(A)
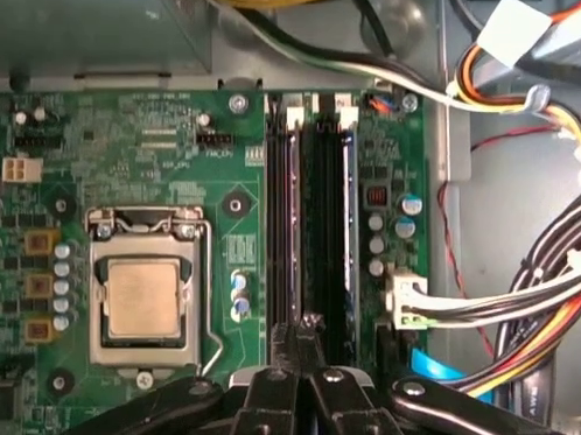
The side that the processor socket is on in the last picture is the left.
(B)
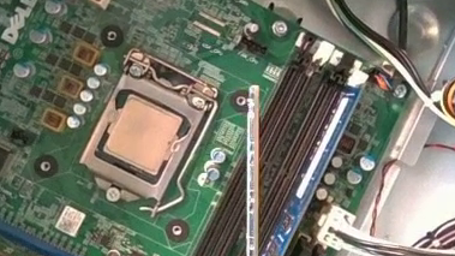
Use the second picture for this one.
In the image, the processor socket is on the left.
